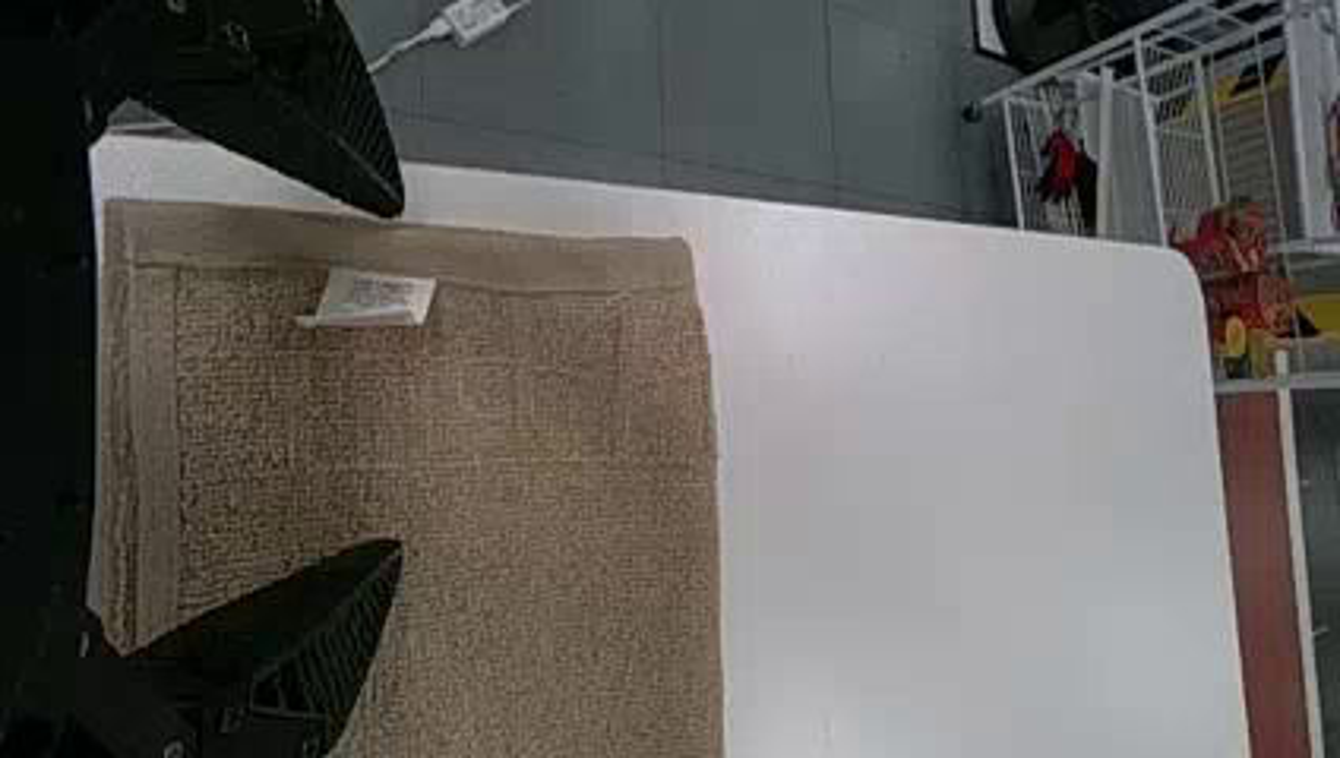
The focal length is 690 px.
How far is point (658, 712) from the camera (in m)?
0.227
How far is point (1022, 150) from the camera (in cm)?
160.0
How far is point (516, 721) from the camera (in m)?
0.205
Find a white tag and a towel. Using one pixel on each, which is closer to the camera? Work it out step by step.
White tag: at (374, 298), depth ≈ 19.4 cm
Towel: at (538, 475), depth ≈ 21.5 cm
Compare the depths: 19.4 < 21.5
Closer: white tag
